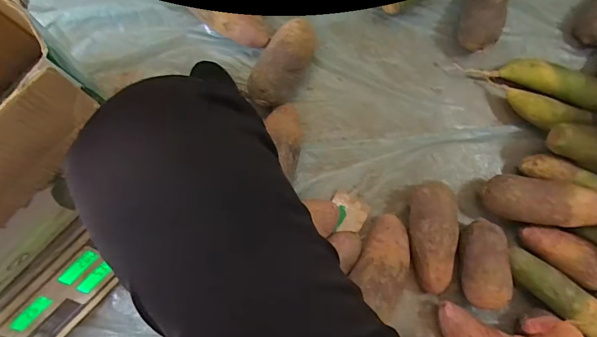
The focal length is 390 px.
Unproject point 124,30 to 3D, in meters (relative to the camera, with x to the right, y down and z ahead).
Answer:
(-0.292, -0.232, 0.659)

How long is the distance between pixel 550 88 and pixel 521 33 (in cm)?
12.3

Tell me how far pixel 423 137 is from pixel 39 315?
640 millimetres

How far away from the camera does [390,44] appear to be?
0.696 meters

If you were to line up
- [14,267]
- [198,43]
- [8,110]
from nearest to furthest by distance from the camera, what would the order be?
[8,110] → [14,267] → [198,43]

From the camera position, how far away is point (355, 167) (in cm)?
67.5

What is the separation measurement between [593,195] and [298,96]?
48.0cm

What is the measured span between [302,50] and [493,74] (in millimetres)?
343

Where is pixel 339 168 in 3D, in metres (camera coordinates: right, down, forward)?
(0.071, 0.000, 0.674)

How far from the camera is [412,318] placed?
2.066 ft

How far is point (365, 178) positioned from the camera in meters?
0.672

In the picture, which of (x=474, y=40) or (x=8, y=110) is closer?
(x=8, y=110)

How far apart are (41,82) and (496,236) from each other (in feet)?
1.936

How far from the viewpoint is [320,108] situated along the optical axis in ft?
2.205

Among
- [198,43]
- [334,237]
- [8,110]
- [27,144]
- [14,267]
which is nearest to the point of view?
[8,110]

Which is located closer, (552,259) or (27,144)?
(27,144)

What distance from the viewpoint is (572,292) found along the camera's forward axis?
0.594 meters

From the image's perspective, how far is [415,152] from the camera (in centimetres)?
66.7

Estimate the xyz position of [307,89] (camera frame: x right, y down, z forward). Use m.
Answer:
(0.015, -0.137, 0.678)

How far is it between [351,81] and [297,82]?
0.106 m

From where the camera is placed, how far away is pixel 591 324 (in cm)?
56.1

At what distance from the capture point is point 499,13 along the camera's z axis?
0.645 metres
